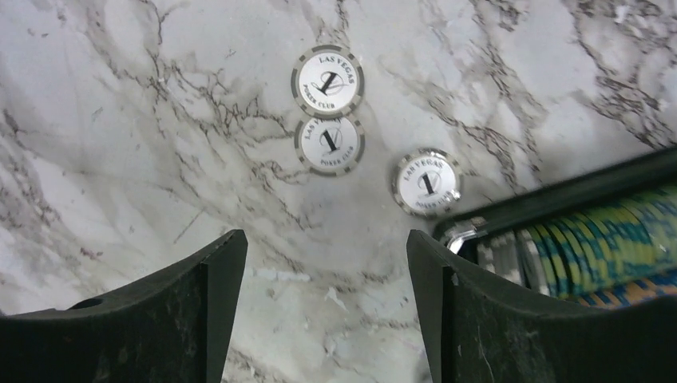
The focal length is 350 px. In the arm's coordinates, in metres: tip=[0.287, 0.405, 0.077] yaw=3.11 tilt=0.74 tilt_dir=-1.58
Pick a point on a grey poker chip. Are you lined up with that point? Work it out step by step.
Grey poker chip: at (327, 73)
Where the gripper would land if lowered vertically: (334, 212)
Offset right in the image: about -0.002 m
Offset up in the image: about 0.078 m
Image right, in the arm's axes = (cos(yaw), sin(yaw)) = (cos(3.11), sin(3.11)) = (-1.000, 0.032)
Image up, in the arm's axes = (-sin(yaw), cos(yaw)) = (-0.032, -1.000)
Move = offset right * image right + offset up * image up = -0.002 * (-1.000, 0.032) + 0.078 * (-0.032, -1.000) = (0.000, -0.078) m
Goal = tip + move = (0.287, 0.405) + (0.000, -0.078) = (0.287, 0.327) m
Length of the move = sqrt(0.000^2 + (-0.078)^2) = 0.078 m
Lined up (within 0.02 m)? 0.078 >= 0.02, so no
